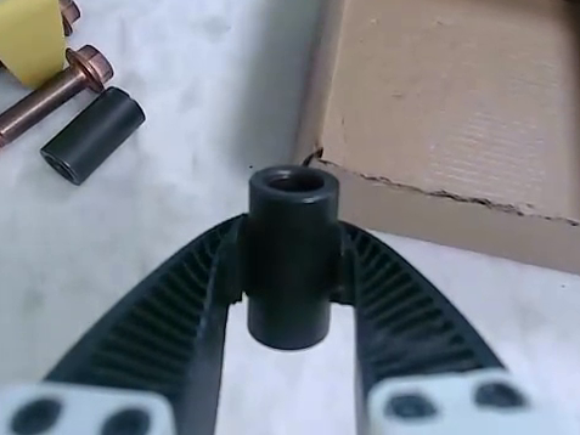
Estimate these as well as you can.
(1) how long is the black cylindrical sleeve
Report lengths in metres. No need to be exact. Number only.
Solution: 0.04
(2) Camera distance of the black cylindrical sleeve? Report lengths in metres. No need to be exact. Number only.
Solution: 0.12
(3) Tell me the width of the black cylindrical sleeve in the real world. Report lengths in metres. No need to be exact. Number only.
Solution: 0.02
